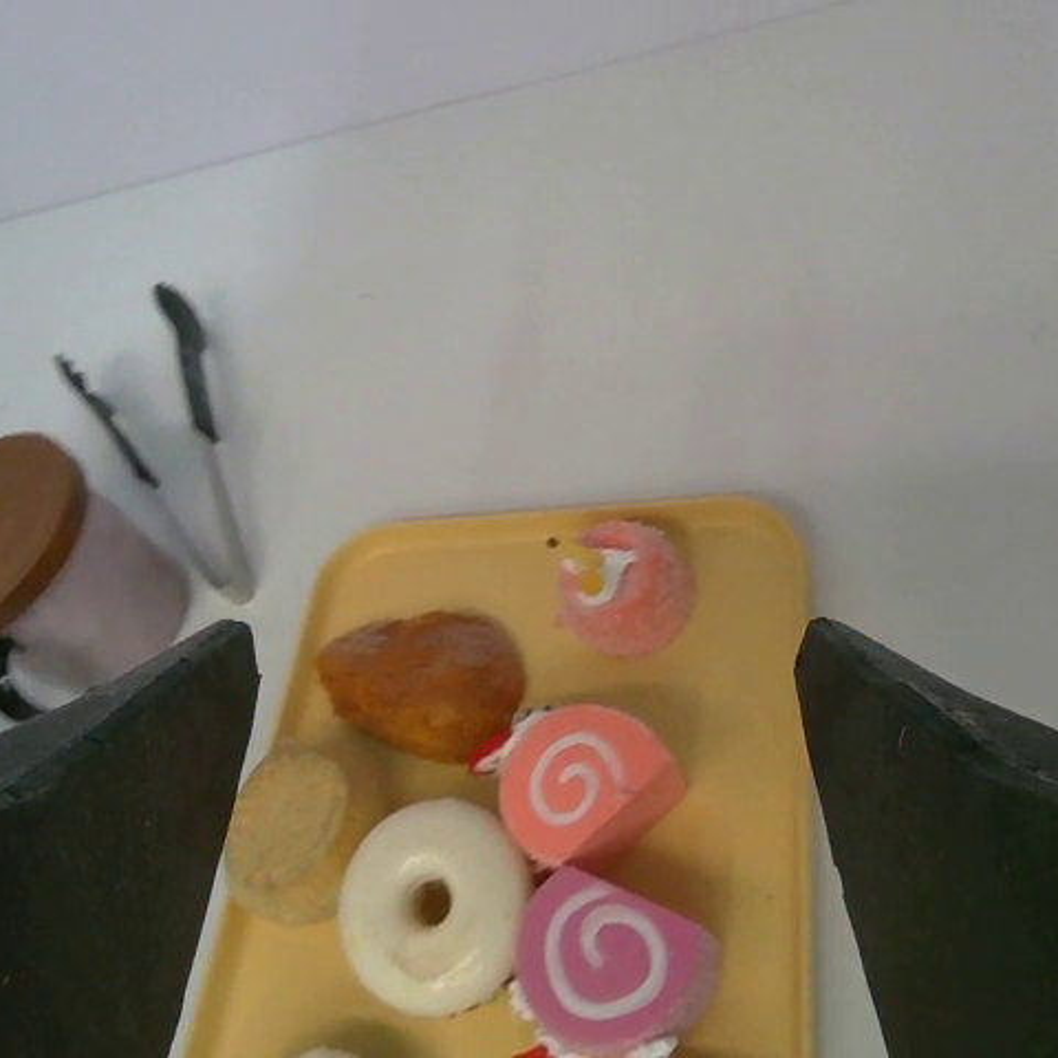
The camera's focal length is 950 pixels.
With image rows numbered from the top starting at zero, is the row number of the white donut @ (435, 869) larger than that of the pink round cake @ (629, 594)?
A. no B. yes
B
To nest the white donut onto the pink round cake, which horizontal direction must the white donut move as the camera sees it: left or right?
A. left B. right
B
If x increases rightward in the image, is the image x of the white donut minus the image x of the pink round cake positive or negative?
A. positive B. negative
B
